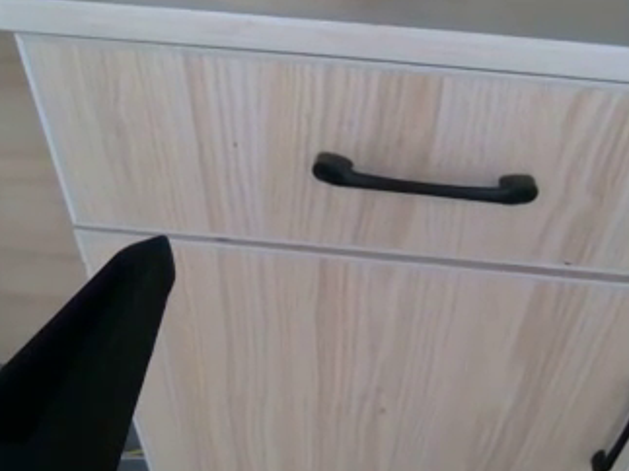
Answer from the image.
Are the camera and the drawer handle at [425, 181] more than 20 centimeters apart? Write 1 for yes and 0 for no. Answer: 1
between point [156, 220] and point [201, 374] which is further from camera
Answer in a sentence. Answer: It would be point [201, 374].
Now find how far the drawer handle at [425, 181] is from point [170, 18]. Tell me briefly. Answer: 16.3 centimeters or so.
Find which of point [53, 141] and point [380, 316] lies farther from the camera. Tell me briefly. Answer: point [380, 316]
does the camera sit more than 20 centimeters from point [536, 111]
Write 1 for yes and 0 for no. Answer: 1
Does point [515, 433] or point [170, 18] sit farther from the camera? Answer in a sentence. Answer: It would be point [515, 433].
Tell me how far it is between point [201, 374] and point [53, 141]. Answer in a sentence. Answer: I'd say 22.9 centimeters.
I want to know how far point [536, 111] is from point [156, 220]. Tell me briefly. Answer: Around 24.7 centimeters.
